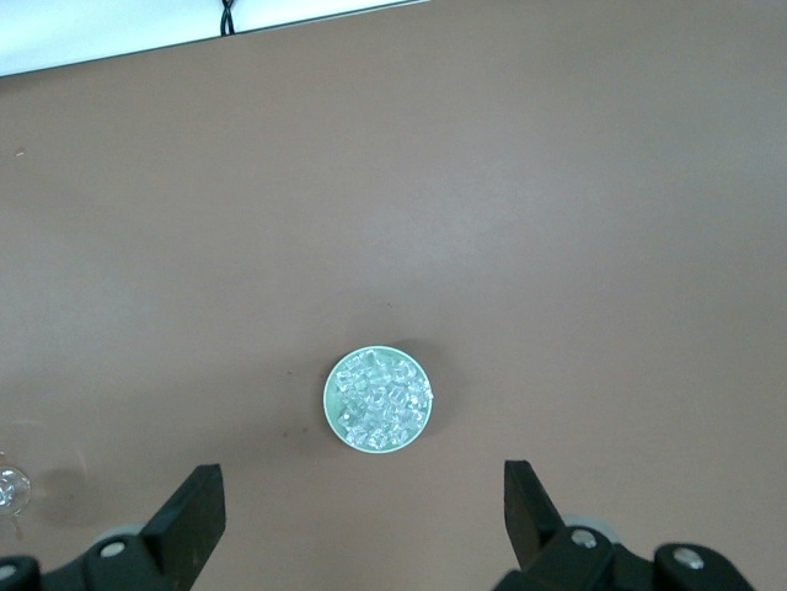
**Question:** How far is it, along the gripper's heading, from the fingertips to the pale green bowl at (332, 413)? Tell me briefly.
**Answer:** About 41.9 cm along the axis.

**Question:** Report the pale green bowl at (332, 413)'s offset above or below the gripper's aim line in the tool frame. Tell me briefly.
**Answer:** Go 13.4 cm down.

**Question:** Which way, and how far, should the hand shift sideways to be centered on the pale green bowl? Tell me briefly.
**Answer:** About 6.5 cm left, I think.

